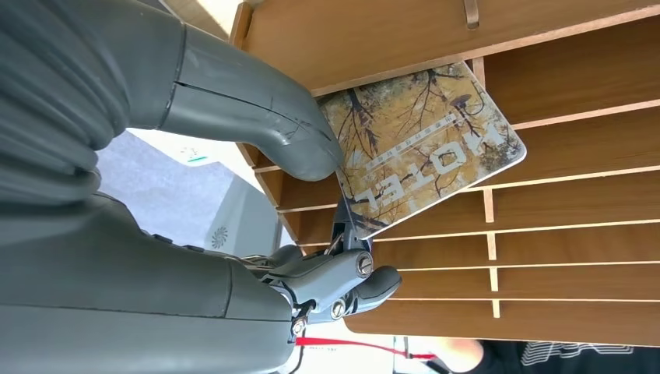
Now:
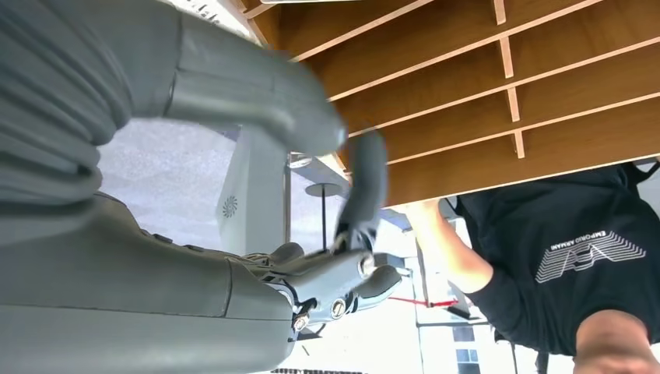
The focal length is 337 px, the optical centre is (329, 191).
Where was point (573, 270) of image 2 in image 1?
[559, 356]
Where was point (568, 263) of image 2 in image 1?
[554, 349]
